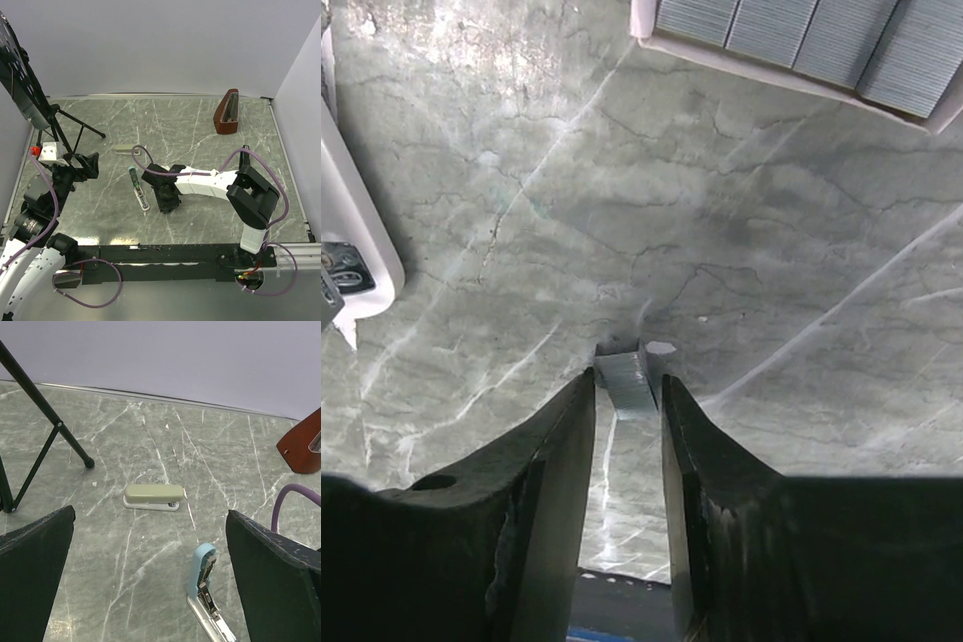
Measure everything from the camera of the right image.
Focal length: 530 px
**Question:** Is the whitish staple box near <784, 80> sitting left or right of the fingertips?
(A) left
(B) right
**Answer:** (B)

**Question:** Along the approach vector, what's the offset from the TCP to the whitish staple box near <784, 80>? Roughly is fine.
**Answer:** 8 millimeters.

